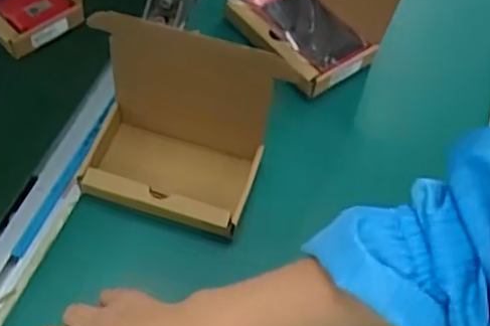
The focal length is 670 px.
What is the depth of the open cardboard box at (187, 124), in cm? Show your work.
Edges: (91, 15), (298, 78)
Physical span ~ 16.6 cm
Span in the image = sqrt((298 - 91)**2 + (78 - 15)**2) = 216 px
Depth = focal length * physical span / span in the image = 670 * 16.6 / 216 = 51.5 cm
